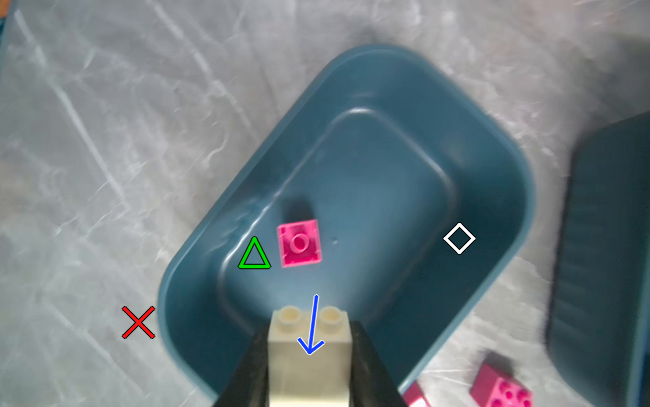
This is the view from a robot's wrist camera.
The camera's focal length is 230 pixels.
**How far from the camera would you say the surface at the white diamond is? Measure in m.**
0.179 metres.

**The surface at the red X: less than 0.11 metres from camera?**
No.

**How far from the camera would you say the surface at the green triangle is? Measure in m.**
0.206 metres.

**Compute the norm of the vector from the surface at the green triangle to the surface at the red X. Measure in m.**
0.127 metres.

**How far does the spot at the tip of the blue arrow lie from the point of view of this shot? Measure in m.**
0.074 metres.

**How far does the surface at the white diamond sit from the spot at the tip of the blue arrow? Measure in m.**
0.158 metres.

